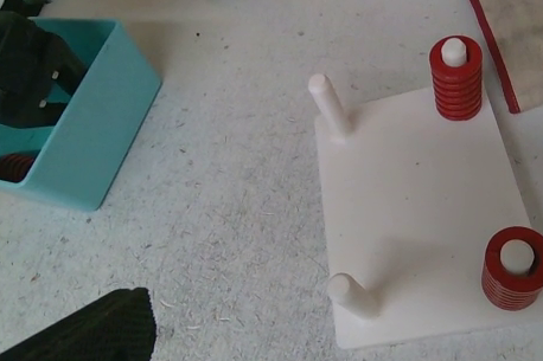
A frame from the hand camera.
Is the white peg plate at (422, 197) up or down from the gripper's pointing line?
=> Down.
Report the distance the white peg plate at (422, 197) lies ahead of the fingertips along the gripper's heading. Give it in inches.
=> ~7 in.
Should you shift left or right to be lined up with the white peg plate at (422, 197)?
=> Right.
